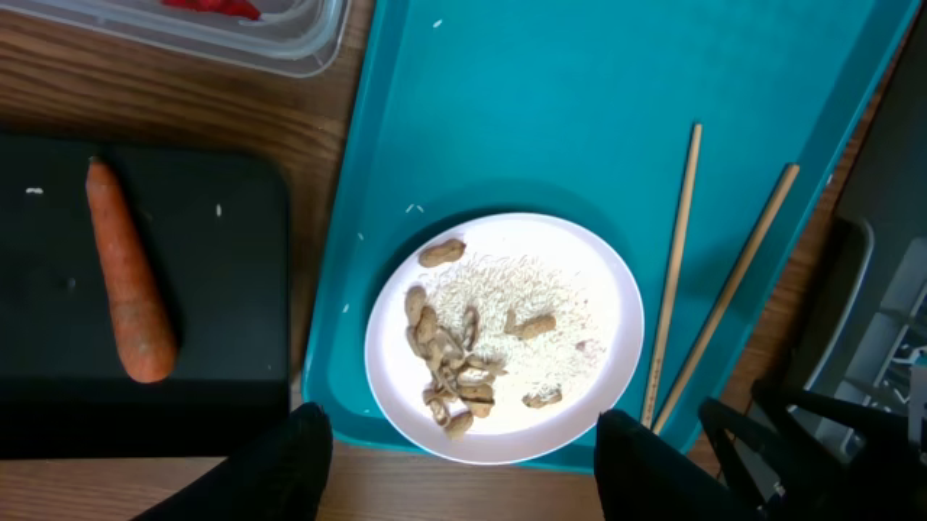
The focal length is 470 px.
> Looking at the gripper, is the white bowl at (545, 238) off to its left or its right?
Right
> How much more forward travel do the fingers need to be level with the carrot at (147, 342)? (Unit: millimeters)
146mm
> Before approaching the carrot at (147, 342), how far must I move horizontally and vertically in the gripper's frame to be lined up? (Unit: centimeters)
Left: 18.0cm, down: 8.5cm
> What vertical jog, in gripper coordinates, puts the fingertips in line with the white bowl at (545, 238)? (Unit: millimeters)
Down: 48mm
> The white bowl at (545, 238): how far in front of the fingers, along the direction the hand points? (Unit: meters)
0.208m
